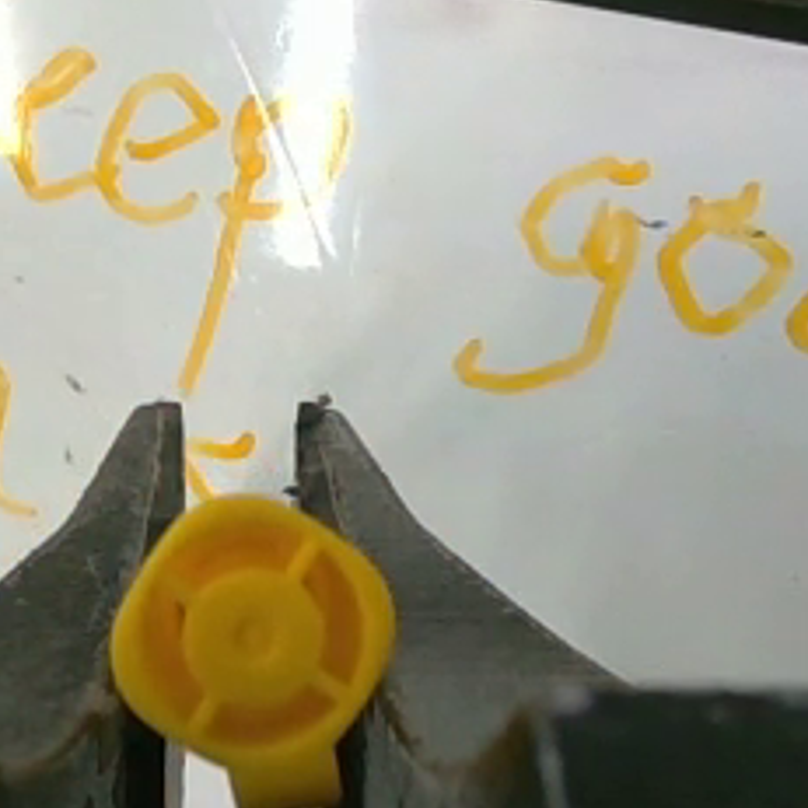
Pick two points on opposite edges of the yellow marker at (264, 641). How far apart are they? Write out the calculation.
True span ≈ 1.5 cm
Edges: (200, 752), (331, 529)
Apparent span = √((331 - 200)² + (752 - 529)²) = 259 px
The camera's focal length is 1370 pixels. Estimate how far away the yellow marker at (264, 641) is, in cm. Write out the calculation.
Depth = focal length × true span / apparent span = 1370 × 1.5 / 259 = 7.9 cm
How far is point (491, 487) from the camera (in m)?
0.204
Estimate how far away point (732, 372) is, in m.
0.186
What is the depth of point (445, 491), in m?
0.208
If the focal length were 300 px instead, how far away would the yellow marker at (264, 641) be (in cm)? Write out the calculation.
Depth = focal length × true span / apparent span = 300 × 1.5 / 259 = 1.7 cm
